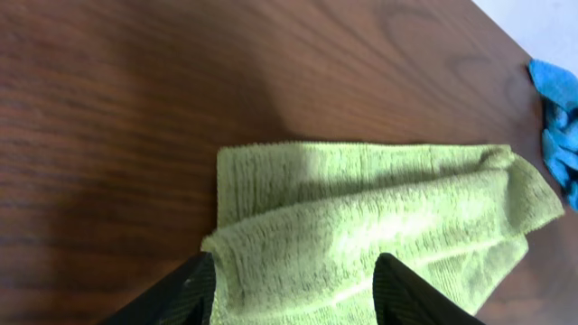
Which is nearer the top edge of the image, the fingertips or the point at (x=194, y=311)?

the fingertips

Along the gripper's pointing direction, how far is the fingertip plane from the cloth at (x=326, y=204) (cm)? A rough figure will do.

5 centimetres

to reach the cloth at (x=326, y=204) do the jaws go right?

yes

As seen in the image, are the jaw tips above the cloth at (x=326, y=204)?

no

